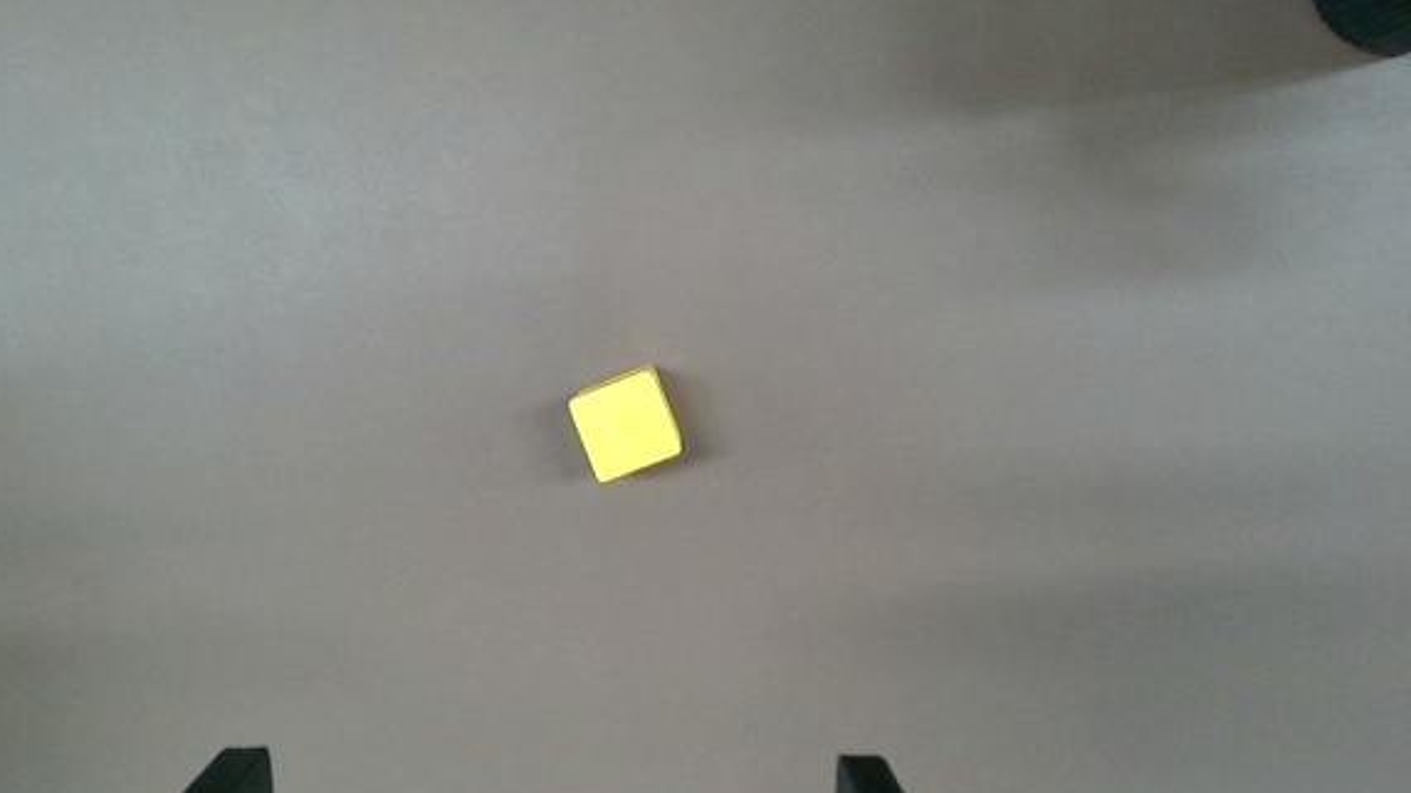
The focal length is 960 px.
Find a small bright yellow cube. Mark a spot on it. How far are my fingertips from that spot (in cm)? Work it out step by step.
Where the fingertips would meet: pixel (563, 779), depth ≈ 16.4 cm
Small bright yellow cube: pixel (623, 416), depth ≈ 52.7 cm
Forward = object depth - fingertip depth = 52.7 - 16.4 = 36.3 cm
Right of the fingertips ≈ 0.9 cm
Down from the fingertips ≈ -6.8 cm
Distance = √(forward² + right² + down²) = √(36.3² + 0.9² + (-6.8)²) = 36.9 cm
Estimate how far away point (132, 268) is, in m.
0.58
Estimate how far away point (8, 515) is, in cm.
61.4
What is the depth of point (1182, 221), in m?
0.54
